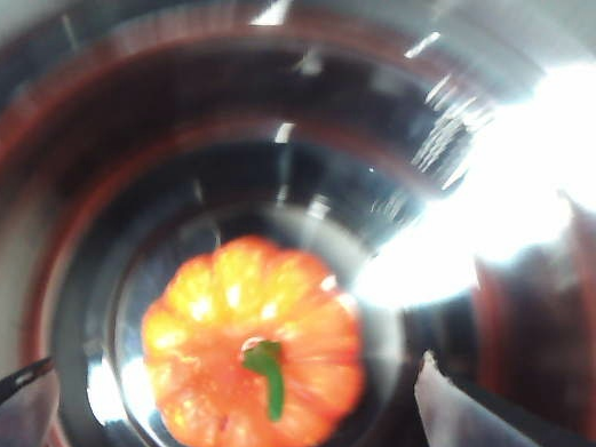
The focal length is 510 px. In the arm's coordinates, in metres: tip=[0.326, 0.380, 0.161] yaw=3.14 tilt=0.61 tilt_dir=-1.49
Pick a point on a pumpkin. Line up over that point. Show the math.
Pumpkin: at (249, 350)
Where the gripper would land: (242, 376)
Error right in the image ≈ 0.002 m
Error up in the image ≈ 0.008 m
Image right, in the arm's axes = (cos(yaw), sin(yaw)) = (cos(3.14), sin(3.14)) = (-1.000, 0.002)
Image up, in the arm's axes = (-sin(yaw), cos(yaw)) = (-0.002, -1.000)
Move = error right × image right + error up × image up = 0.002 × (-1.000, 0.002) + 0.008 × (-0.002, -1.000) = (-0.002, -0.008) m
New position = tip + move = (0.326, 0.380) + (-0.002, -0.008) = (0.324, 0.372) m
Length of the move = √((-0.002)² + (-0.008)²) = 0.008 m
Lined up before the move (within 0.02 m)? 0.008 < 0.02, so yes
